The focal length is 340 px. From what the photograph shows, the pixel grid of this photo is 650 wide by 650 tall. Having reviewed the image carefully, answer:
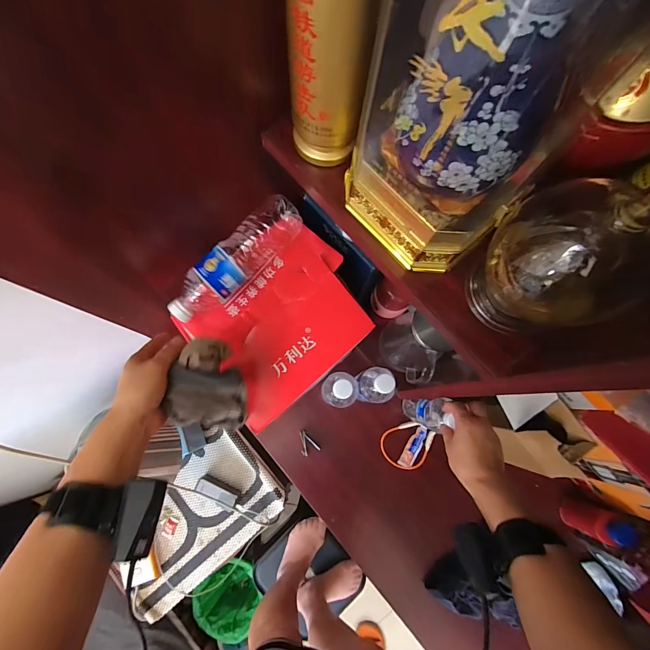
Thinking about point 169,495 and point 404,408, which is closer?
point 404,408

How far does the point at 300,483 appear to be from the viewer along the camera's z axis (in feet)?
2.369

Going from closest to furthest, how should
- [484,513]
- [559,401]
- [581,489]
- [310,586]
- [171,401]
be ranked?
[171,401]
[484,513]
[559,401]
[581,489]
[310,586]

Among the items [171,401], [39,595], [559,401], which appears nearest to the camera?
[39,595]

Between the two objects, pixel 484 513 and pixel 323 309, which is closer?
pixel 484 513

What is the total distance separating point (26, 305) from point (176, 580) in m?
0.858

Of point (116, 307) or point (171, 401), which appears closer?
point (171, 401)

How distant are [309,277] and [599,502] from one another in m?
0.716

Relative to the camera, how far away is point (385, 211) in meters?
0.344

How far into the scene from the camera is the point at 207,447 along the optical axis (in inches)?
39.80

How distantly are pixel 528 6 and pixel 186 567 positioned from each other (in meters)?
1.257

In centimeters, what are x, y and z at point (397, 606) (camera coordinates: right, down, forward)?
(15.0, 58.9, 68.0)

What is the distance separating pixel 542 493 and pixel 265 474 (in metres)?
0.688

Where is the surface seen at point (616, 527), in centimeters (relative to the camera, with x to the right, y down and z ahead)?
(53.9, 37.9, 64.9)

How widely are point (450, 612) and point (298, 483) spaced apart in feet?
1.275

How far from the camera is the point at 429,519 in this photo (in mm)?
717

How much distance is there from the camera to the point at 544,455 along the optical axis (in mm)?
507

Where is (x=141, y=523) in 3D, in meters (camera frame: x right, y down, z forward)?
(-0.164, 0.177, 0.278)

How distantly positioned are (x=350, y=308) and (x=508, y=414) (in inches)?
11.57

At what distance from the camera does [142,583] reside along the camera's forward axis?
884 millimetres

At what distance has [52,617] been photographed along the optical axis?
231 mm

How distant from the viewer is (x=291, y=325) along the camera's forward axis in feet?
1.655

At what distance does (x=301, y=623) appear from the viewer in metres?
0.812
